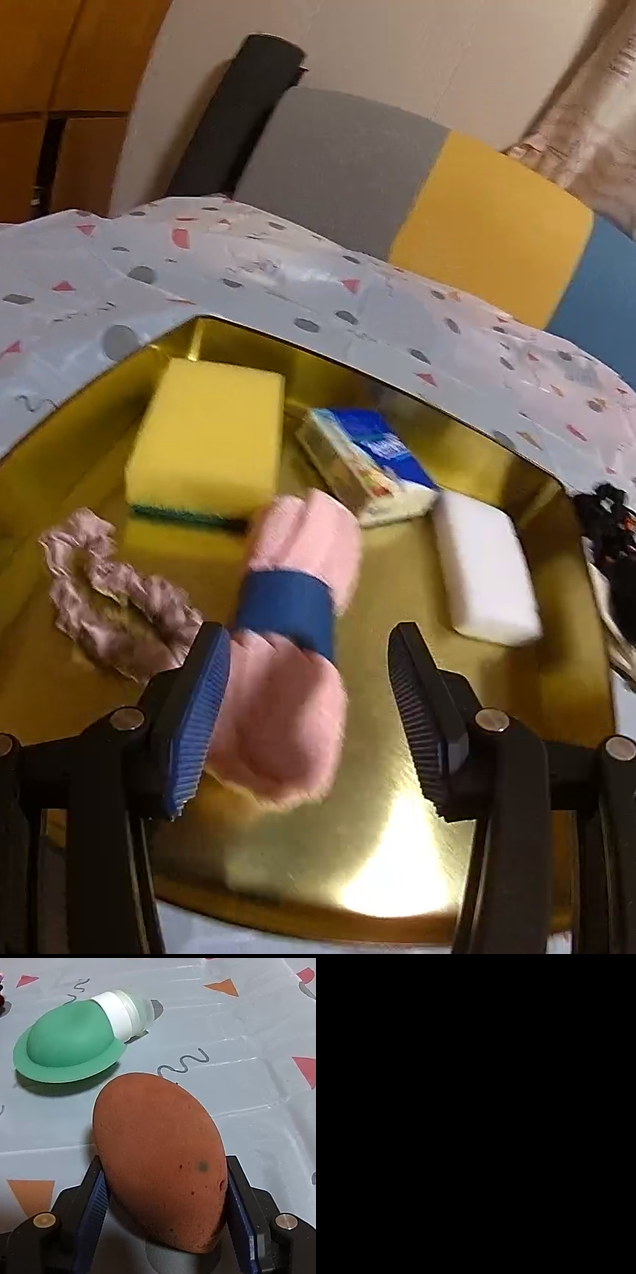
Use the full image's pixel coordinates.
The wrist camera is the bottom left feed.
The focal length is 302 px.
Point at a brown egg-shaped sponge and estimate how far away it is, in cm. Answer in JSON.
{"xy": [161, 1163], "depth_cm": 9.6}
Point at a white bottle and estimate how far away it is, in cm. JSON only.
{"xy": [120, 1015], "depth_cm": 17.8}
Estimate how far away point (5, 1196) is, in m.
0.12
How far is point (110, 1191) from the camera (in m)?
0.10
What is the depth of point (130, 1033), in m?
0.19
